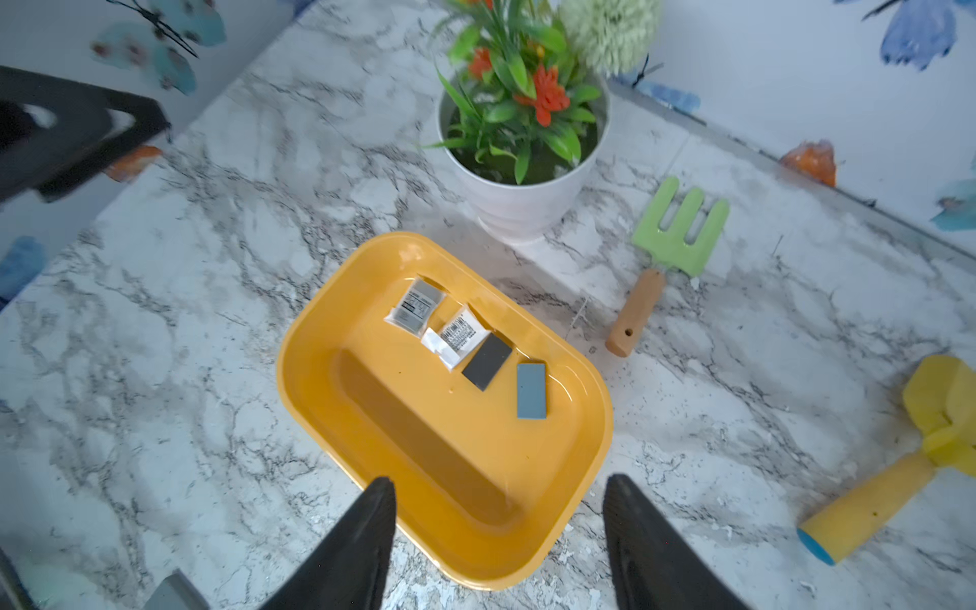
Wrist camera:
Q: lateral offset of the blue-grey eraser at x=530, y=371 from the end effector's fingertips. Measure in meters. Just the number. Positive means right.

+0.034

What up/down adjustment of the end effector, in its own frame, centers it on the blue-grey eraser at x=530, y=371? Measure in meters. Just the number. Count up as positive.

-0.098

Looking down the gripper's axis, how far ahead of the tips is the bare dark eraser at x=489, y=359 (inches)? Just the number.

7.7

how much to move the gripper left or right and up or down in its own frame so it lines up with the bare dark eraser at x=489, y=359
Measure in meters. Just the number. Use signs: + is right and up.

(-0.002, -0.094)

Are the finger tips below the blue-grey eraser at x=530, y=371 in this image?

Yes.

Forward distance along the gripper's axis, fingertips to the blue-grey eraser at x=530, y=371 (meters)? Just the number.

0.183

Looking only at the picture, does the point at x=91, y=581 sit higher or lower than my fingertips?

Lower.

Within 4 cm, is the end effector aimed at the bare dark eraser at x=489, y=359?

No.

